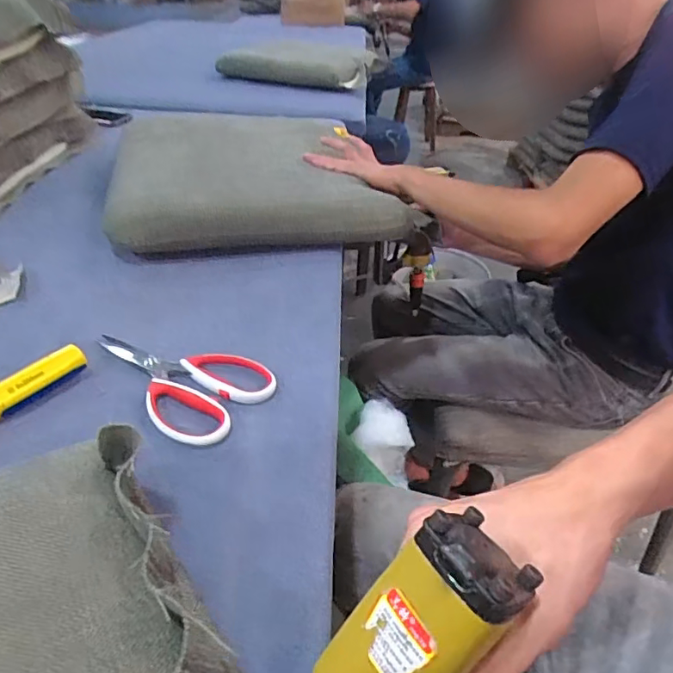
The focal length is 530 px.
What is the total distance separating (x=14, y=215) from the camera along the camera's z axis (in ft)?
2.54

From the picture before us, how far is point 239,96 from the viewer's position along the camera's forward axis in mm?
1669

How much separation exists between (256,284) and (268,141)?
0.35 metres

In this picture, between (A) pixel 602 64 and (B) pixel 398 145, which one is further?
(B) pixel 398 145

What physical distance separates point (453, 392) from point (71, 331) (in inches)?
23.67

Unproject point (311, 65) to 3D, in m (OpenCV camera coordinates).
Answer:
(-0.073, -0.809, 1.597)

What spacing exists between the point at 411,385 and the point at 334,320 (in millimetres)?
386

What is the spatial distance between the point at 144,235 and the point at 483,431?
0.60m

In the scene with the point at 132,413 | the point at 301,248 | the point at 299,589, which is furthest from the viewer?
the point at 301,248

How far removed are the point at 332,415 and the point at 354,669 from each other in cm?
27.2

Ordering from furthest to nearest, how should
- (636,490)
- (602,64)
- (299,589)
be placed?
(602,64) → (299,589) → (636,490)

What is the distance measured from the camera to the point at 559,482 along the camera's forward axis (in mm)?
273

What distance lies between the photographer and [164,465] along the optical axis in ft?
1.37

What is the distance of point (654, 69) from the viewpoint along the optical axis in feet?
1.89

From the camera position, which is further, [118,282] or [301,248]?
[301,248]

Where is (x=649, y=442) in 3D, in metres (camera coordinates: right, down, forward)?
(0.164, 0.056, 0.281)

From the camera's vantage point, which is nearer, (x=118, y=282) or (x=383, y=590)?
(x=383, y=590)

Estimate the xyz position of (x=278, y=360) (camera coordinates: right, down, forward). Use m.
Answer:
(-0.056, 0.023, 0.516)

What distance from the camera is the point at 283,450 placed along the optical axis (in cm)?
43.8

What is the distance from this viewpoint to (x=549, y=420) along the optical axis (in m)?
0.90

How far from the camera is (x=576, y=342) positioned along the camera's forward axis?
2.956ft

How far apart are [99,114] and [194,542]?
48.06 inches

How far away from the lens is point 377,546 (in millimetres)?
523
